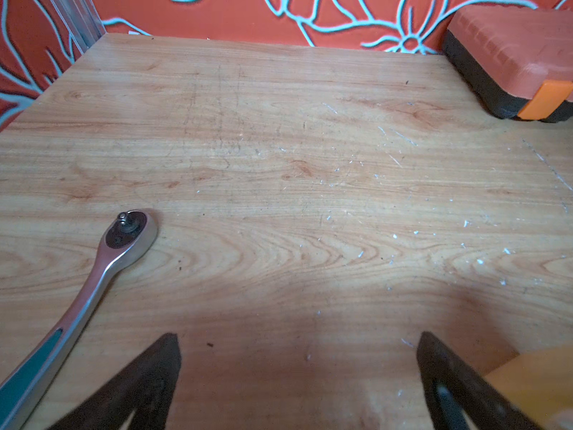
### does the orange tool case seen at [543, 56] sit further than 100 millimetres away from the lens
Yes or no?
Yes.

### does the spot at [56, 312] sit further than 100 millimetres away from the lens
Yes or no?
Yes.

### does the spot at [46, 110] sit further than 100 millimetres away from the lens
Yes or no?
Yes.

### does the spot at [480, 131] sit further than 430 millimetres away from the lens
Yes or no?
No.

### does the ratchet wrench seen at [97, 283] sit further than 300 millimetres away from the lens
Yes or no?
No.

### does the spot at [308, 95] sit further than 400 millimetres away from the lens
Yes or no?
No.

